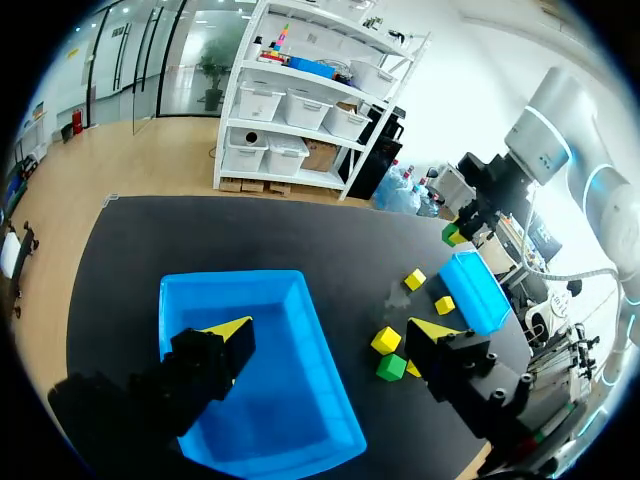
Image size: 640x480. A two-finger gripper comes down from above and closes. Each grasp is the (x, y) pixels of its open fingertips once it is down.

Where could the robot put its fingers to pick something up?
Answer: [[438, 297], [445, 319]]

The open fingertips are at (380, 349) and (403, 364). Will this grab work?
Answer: No

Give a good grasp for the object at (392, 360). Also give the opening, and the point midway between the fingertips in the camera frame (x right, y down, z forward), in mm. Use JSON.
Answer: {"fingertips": [[368, 366], [401, 384]], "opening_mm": 67, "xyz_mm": [83, 196, 262]}

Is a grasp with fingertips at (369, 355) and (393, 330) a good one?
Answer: Yes

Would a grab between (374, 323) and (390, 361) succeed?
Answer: No

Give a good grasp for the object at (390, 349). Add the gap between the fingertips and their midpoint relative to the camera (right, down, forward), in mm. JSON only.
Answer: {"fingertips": [[360, 344], [402, 340]], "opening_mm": 83, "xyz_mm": [84, 156, 301]}

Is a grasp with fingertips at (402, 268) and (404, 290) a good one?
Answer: No

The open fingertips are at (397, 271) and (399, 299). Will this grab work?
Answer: No

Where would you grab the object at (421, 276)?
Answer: [[410, 271], [413, 293]]

